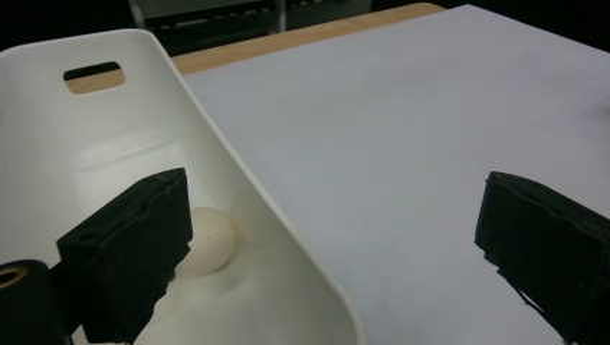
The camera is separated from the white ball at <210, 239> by 186 millimetres.
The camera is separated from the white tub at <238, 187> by 157 millimetres.
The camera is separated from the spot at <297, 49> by 436 millimetres.
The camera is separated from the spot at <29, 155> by 208 millimetres.
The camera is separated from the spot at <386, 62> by 424 millimetres.
